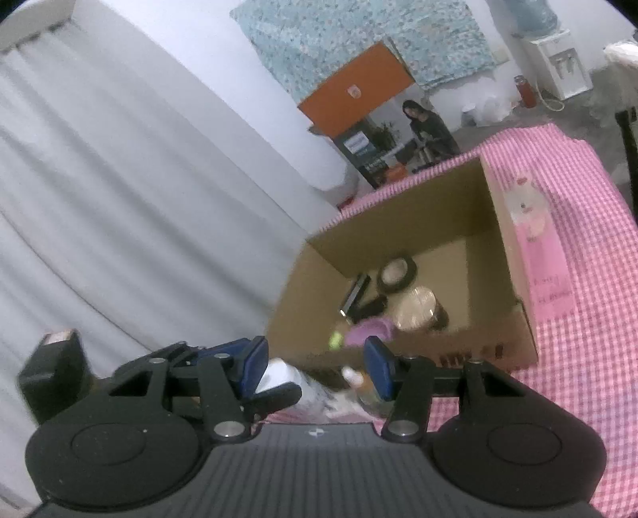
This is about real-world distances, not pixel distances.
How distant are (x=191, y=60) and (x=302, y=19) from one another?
0.671m

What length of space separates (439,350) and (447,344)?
0.039 ft

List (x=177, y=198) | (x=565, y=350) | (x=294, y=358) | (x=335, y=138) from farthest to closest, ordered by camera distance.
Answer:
(x=177, y=198) > (x=335, y=138) > (x=294, y=358) > (x=565, y=350)

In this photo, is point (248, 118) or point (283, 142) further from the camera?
point (283, 142)

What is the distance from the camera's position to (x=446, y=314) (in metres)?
0.323

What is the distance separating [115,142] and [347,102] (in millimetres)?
1049

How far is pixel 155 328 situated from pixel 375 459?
1.243 meters

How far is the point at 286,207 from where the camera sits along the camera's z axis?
5.437ft

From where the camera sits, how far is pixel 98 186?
3.236ft

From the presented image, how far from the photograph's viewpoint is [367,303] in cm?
43.2

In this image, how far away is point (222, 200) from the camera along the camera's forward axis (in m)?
1.402

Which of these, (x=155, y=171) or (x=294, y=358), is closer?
(x=294, y=358)

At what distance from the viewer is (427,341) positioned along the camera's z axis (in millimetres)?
216

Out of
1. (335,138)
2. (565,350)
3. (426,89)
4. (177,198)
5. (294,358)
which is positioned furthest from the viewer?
(426,89)

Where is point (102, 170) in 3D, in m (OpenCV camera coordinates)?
(-0.944, -0.447, 1.004)

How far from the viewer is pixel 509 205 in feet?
1.148

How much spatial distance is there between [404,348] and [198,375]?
192 mm

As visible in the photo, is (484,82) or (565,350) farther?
(484,82)

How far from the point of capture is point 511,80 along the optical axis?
1.134 m

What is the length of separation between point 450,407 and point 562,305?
0.155 meters

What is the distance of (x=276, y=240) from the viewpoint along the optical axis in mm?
1551

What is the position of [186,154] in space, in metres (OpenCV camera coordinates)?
(-0.658, -0.592, 1.312)

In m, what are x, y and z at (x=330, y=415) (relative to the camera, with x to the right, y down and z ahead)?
(0.014, 0.158, 0.302)
